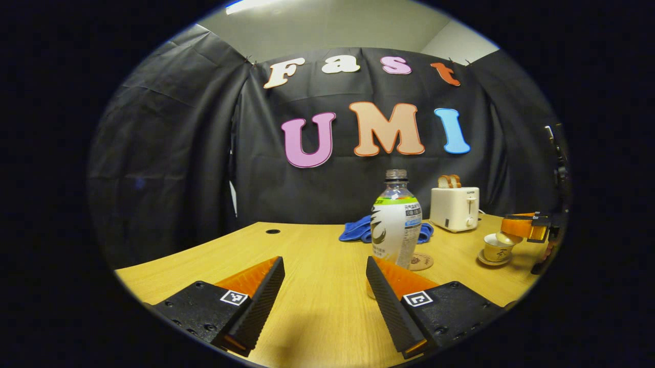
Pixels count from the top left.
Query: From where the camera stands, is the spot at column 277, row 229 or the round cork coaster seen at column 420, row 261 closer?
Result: The round cork coaster seen at column 420, row 261.
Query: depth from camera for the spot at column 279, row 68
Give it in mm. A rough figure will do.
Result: 823 mm.
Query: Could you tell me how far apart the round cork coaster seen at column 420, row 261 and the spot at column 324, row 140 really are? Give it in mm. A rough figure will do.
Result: 697 mm.
